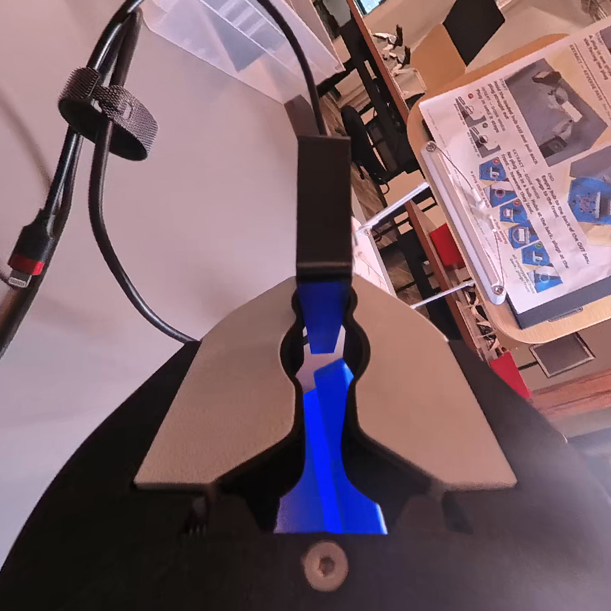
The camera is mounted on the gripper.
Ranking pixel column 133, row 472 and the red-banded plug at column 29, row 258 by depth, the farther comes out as the red-banded plug at column 29, row 258.
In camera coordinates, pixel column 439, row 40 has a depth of 75 inches.
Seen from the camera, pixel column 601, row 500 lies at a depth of 2 inches.
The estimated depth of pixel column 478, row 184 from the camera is 17 inches.
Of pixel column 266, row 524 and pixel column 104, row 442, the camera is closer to pixel column 104, row 442.
